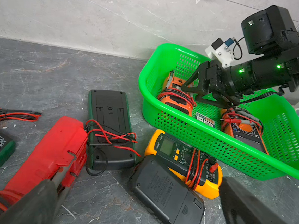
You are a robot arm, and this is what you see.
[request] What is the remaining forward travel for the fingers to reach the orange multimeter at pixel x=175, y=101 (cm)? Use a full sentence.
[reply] Along the tool axis, the orange multimeter at pixel x=175, y=101 sits beyond the tool tip by 28.0 centimeters.
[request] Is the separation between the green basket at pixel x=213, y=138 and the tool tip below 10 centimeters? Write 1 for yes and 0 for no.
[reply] 0
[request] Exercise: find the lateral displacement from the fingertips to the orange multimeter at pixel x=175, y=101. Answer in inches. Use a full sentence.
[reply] The TCP must translate sideways to align with the orange multimeter at pixel x=175, y=101, by 3.3 inches to the right.
